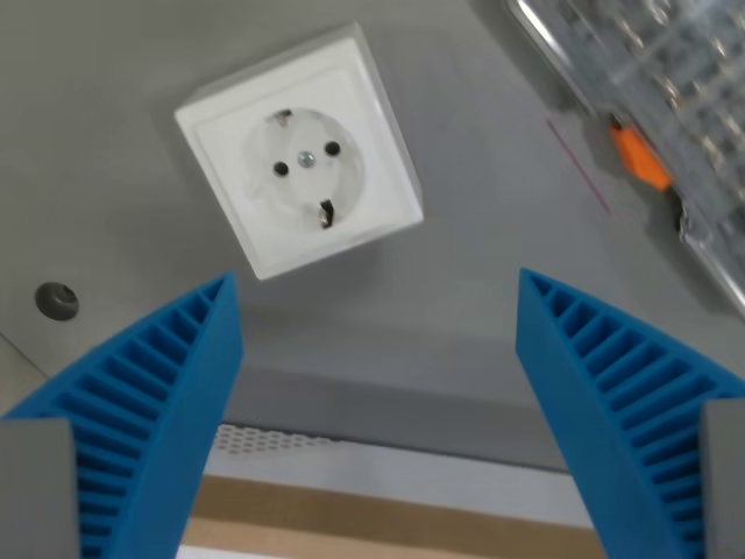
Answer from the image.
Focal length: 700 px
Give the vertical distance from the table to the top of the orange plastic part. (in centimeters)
About 2.0 cm.
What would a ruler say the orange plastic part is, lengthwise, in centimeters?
About 2.9 cm.
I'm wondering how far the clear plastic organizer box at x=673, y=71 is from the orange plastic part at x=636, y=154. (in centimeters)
About 2.9 cm.
